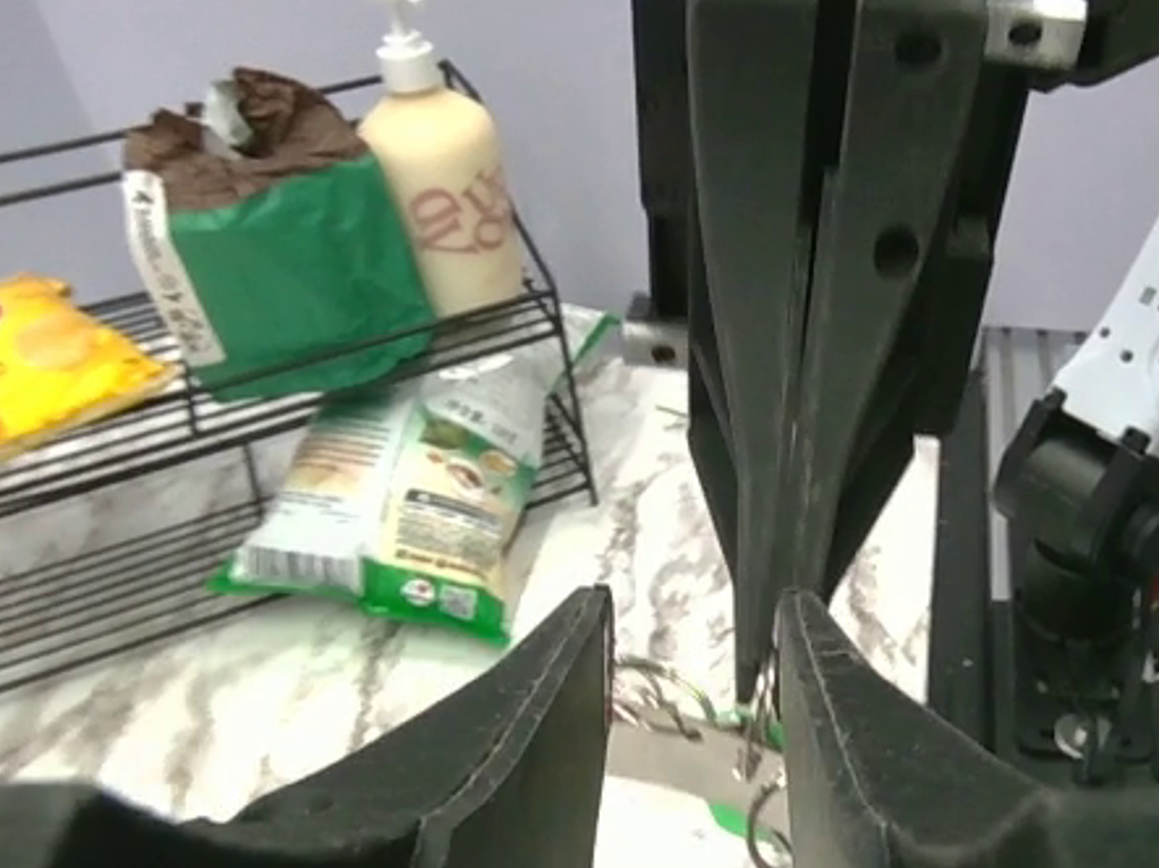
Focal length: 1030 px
Prompt: In the actual world, the green packet at (396, 511) is how far from the green bag at (273, 260), in cm? Round it.
Response: Around 15 cm.

Prompt: The green bag at (273, 260) width, in cm? Round it.
Response: Approximately 13 cm.

Prompt: Work out how far the green bag at (273, 260) is from the camera's viewpoint. (Unit: cm) Round it.
Response: About 52 cm from the camera.

